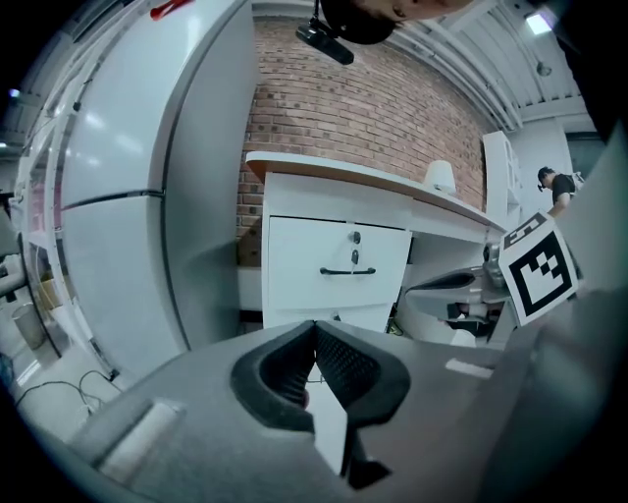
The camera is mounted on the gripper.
point (368,363) observed depth: 6 centimeters.
the closed desk drawer located at (305,258) depth from viewpoint: 26 centimeters.
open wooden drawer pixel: No open wooden drawer visible.
